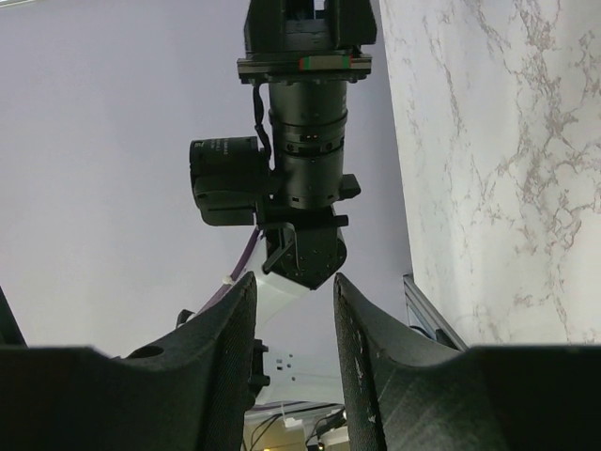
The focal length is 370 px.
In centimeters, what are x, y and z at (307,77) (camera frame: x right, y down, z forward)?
(0.5, -9.0, 22.1)

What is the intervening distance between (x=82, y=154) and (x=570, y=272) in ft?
2.795

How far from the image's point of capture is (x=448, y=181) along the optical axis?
0.510 m

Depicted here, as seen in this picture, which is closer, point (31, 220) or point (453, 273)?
point (453, 273)

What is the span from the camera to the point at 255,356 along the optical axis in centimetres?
49.3

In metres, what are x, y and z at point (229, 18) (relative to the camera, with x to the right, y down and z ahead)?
(-0.136, -0.409, 0.717)

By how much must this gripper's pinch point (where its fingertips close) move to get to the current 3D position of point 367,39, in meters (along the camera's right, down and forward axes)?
(0.042, -0.128, 0.061)

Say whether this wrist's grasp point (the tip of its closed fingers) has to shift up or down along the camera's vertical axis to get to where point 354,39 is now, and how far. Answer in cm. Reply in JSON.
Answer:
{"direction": "up", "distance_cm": 12.8}

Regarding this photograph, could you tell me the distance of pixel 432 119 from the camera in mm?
520

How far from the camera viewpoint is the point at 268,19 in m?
0.201

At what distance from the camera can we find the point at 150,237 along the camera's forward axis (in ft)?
2.704

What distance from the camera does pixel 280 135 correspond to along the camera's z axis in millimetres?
267

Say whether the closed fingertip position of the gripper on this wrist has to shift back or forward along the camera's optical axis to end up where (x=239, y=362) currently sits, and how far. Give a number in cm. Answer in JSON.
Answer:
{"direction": "back", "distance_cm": 5.1}

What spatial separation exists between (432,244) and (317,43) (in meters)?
0.490

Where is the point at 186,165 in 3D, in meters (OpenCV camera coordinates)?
(-0.241, -0.130, 0.787)

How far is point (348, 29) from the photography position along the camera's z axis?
0.675 ft

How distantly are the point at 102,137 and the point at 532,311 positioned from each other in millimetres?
807

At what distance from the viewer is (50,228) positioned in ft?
2.663

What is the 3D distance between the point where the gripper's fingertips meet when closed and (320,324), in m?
0.781

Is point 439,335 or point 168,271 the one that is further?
point 168,271

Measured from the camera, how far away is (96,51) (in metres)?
0.720

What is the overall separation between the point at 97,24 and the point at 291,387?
75.2cm

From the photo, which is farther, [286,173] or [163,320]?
[163,320]

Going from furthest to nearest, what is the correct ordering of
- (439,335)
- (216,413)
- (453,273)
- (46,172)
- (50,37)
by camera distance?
1. (46,172)
2. (50,37)
3. (439,335)
4. (453,273)
5. (216,413)

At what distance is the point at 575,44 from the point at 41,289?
1028mm

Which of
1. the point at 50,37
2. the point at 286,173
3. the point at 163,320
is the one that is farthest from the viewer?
the point at 163,320

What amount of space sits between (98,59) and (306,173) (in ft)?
2.203
